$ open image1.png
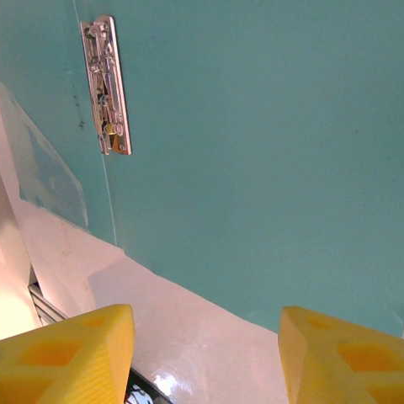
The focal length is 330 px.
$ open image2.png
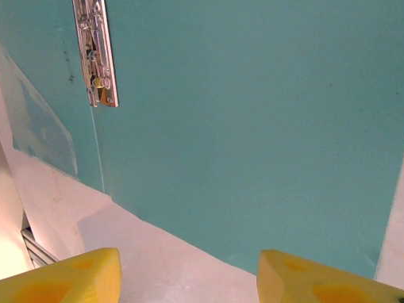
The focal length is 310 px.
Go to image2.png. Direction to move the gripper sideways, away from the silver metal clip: right.
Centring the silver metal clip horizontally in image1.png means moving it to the right.
